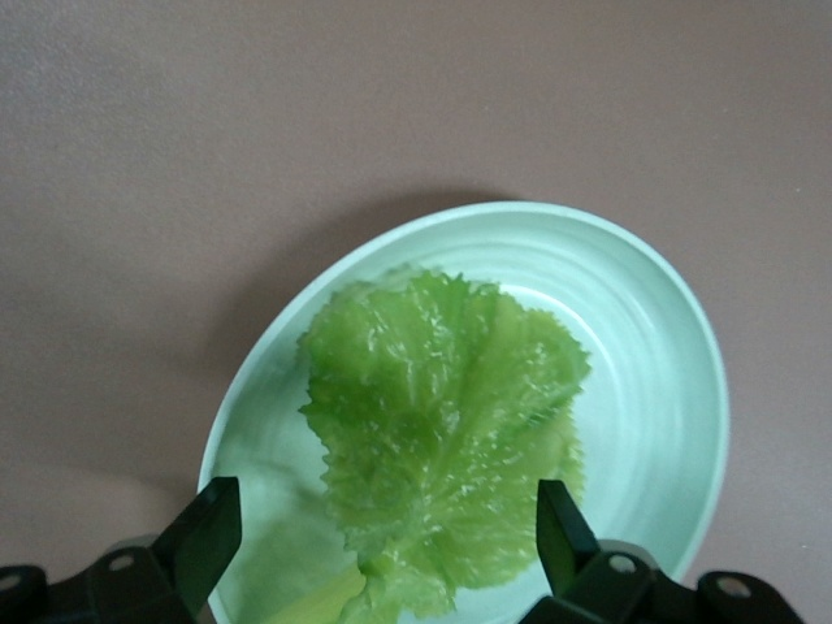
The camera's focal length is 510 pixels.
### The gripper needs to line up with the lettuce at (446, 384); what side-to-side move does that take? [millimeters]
right by 19

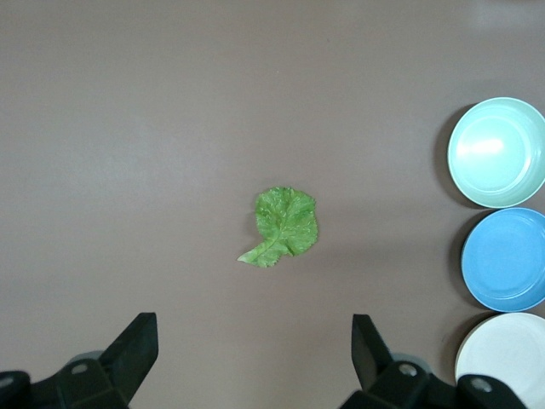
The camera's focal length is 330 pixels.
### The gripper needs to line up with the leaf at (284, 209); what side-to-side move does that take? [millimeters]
right by 27

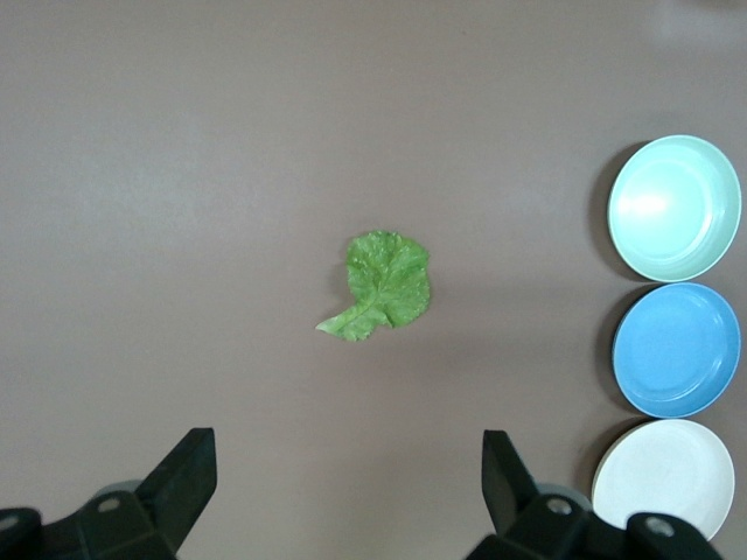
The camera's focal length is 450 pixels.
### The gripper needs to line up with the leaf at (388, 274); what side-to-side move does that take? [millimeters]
right by 23

